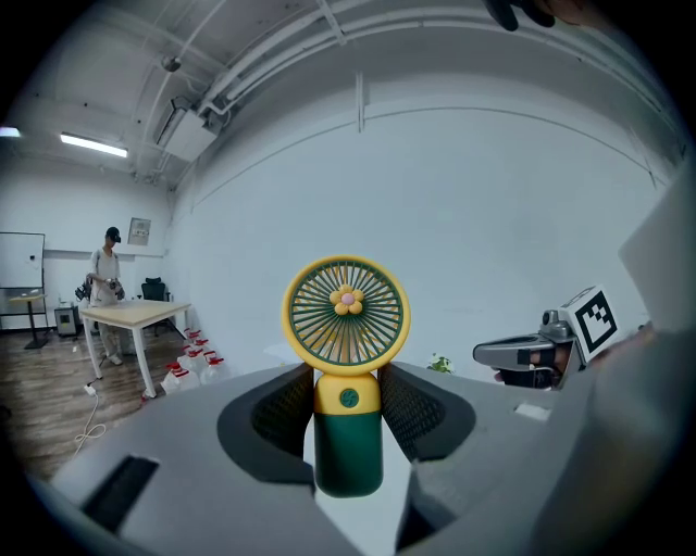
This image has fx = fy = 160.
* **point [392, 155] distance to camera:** 0.728 m
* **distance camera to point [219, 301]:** 1.366 m
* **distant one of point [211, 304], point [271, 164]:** point [211, 304]
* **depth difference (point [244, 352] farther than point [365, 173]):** 0.415 m
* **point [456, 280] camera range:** 0.624 m
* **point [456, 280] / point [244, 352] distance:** 1.586 m
